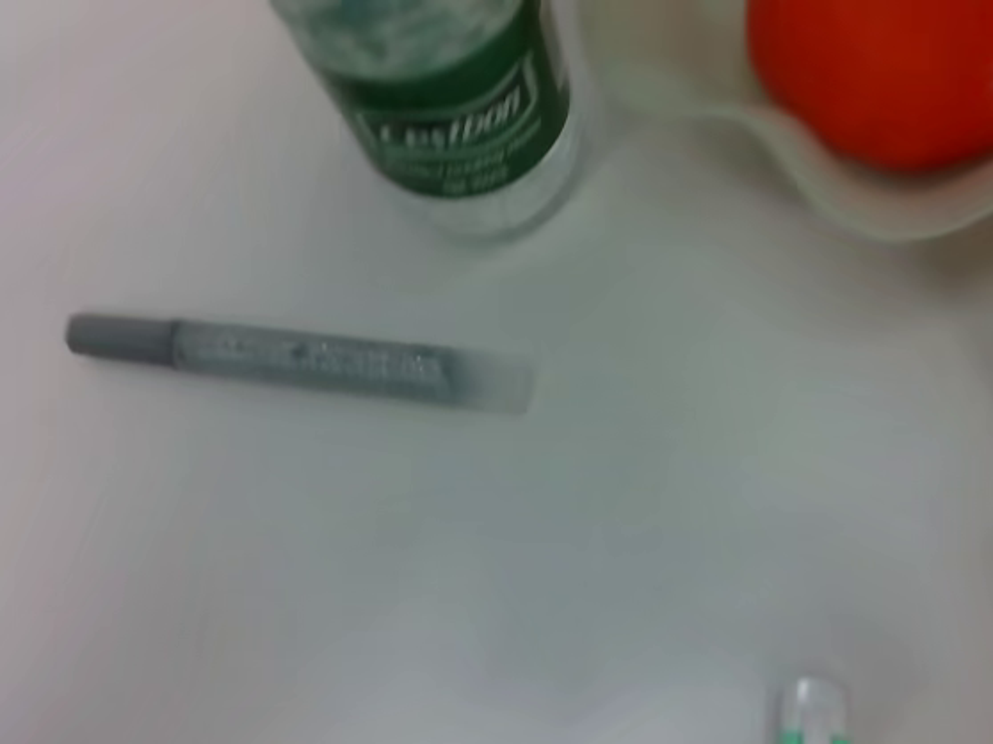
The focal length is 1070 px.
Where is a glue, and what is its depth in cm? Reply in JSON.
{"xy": [303, 356], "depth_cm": 29.4}
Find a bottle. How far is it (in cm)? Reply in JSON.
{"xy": [472, 98], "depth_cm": 24.3}
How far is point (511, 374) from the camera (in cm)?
29.4
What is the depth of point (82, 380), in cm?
31.1
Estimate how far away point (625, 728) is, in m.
0.262
